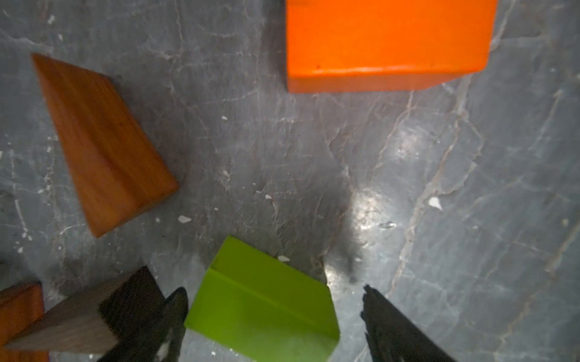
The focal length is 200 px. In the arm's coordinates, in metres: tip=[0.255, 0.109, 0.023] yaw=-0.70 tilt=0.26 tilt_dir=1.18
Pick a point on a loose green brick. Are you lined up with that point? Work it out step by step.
Loose green brick: pixel (260, 309)
Going straight down, the gripper lands at: (280, 297)
Offset right in the image ≈ -0.008 m
Offset up in the image ≈ 0.003 m
Image right, in the arm's axes = (cos(yaw), sin(yaw)) = (cos(-0.70), sin(-0.70)) = (0.765, -0.644)
Image up, in the arm's axes = (-sin(yaw), cos(yaw)) = (0.644, 0.765)
Move = offset right × image right + offset up × image up = -0.008 × (0.765, -0.644) + 0.003 × (0.644, 0.765) = (-0.004, 0.007) m
Goal = tip + move = (0.255, 0.109) + (-0.004, 0.007) = (0.251, 0.116) m
Length of the move = √((-0.004)² + 0.007²) = 0.008 m
Lined up (within 0.02 m)? 0.008 < 0.02, so yes
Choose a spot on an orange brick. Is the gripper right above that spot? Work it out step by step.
Orange brick: pixel (385, 44)
Going straight down, the gripper lands at: (280, 297)
Offset right in the image ≈ 0.034 m
Offset up in the image ≈ 0.095 m
Image right, in the arm's axes = (cos(yaw), sin(yaw)) = (cos(-0.70), sin(-0.70)) = (0.765, -0.644)
Image up, in the arm's axes = (-sin(yaw), cos(yaw)) = (0.644, 0.765)
Move = offset right × image right + offset up × image up = 0.034 × (0.765, -0.644) + 0.095 × (0.644, 0.765) = (0.087, 0.051) m
Goal = tip + move = (0.255, 0.109) + (0.087, 0.051) = (0.342, 0.160) m
Length of the move = √(0.087² + 0.051²) = 0.101 m
Lined up (within 0.02 m)? 0.101 ≥ 0.02, so no
